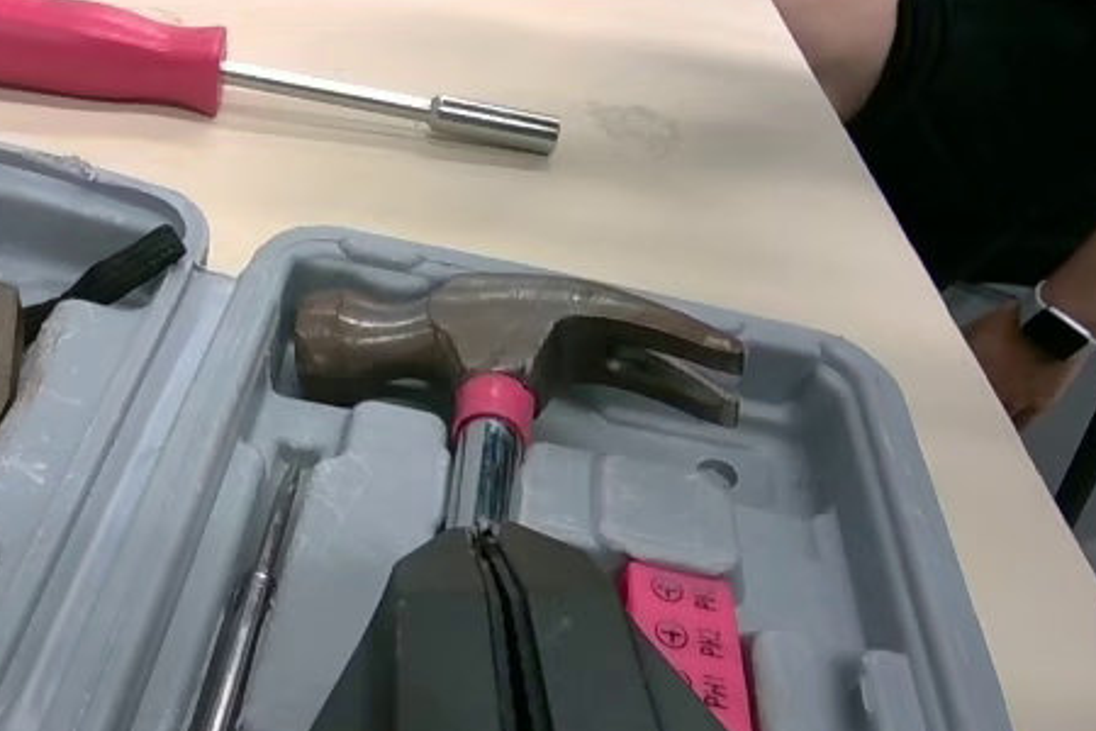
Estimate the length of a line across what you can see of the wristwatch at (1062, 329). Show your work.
True size ≈ 7.0 cm
Opposite edges: (1021, 304), (1092, 348)
Apparent size = √((1092 − 1021)² + (348 − 304)²) = 84 px
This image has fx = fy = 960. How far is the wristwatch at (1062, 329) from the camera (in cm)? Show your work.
Distance = focal length × true size / apparent size = 960 × 7.0 / 84 = 80.0 cm
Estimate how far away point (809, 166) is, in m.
0.27
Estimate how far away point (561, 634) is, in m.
0.07
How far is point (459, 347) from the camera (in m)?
0.16
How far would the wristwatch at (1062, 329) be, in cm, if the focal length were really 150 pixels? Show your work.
Distance = focal length × true size / apparent size = 150 × 7.0 / 84 = 12.5 cm
